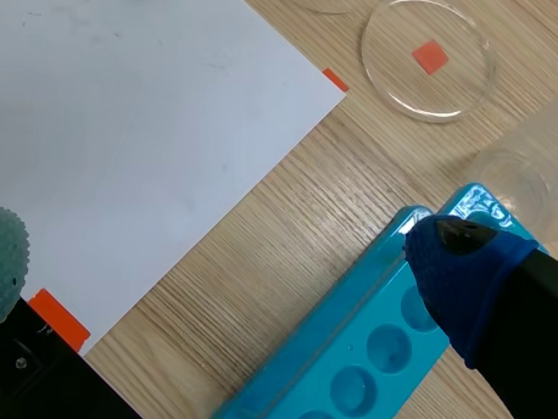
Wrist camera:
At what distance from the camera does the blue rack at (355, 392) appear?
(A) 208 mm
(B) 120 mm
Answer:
(A)
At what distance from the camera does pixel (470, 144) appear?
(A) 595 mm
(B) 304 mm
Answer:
(B)
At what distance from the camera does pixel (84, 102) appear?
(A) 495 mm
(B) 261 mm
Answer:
(B)
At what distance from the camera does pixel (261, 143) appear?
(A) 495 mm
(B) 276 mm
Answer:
(B)
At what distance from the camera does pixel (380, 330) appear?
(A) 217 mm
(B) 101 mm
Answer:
(A)
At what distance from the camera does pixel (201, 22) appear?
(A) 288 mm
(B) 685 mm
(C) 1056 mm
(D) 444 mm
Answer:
(A)
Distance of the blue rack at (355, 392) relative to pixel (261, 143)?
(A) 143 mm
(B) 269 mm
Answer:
(A)
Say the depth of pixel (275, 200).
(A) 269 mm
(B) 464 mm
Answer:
(A)
